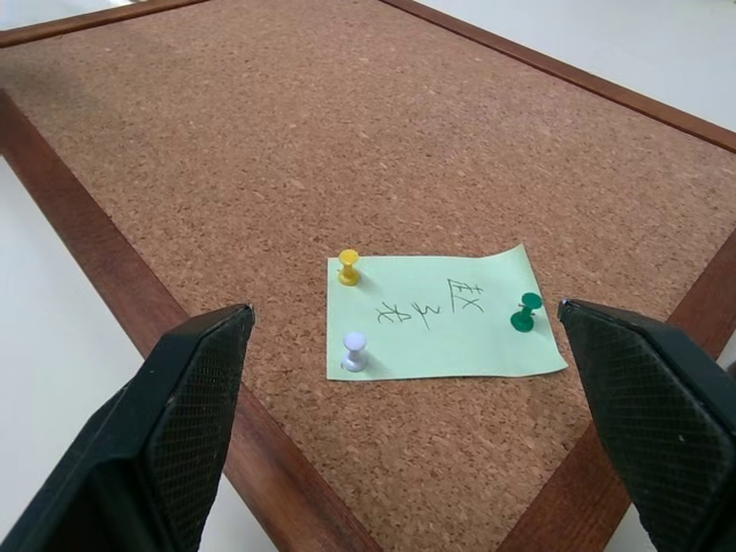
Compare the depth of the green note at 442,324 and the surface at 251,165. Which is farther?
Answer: surface at 251,165
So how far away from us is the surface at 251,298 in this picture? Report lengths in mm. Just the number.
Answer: 157
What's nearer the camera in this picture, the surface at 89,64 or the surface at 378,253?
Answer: surface at 378,253
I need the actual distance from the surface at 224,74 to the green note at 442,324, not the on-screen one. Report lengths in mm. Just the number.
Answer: 203
